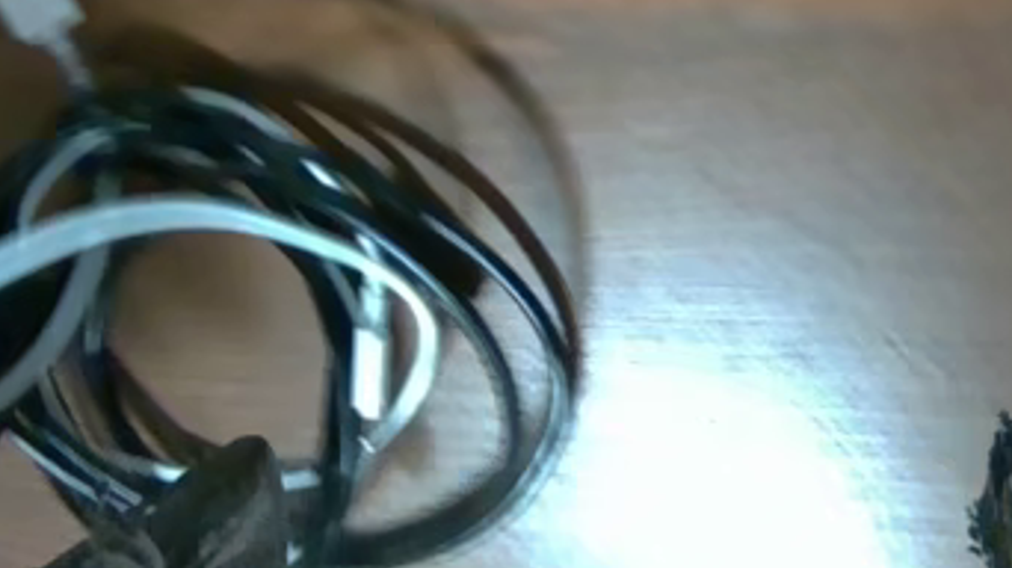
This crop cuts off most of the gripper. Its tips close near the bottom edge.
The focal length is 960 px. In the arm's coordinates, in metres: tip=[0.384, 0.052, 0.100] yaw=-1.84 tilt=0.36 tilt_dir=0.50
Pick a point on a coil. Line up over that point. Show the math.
Coil: pixel (270, 332)
Where the gripper would land: (755, 274)
Offset right in the picture ≈ -0.119 m
Offset up in the picture ≈ -0.024 m
Picture right, in the arm's axes = (cos(yaw), sin(yaw)) = (cos(-1.84), sin(-1.84)) = (-0.266, -0.964)
Picture up, in the arm's axes = (-sin(yaw), cos(yaw)) = (0.964, -0.266)
Move = offset right * picture right + offset up * picture up = -0.119 * (-0.266, -0.964) + (-0.024) * (0.964, -0.266) = (0.009, 0.121) m
Goal = tip + move = (0.384, 0.052) + (0.009, 0.121) = (0.393, 0.173) m
Length of the move = sqrt(0.009^2 + 0.121^2) = 0.121 m
Lined up before the move (within 0.02 m)? 0.121 >= 0.02, so no
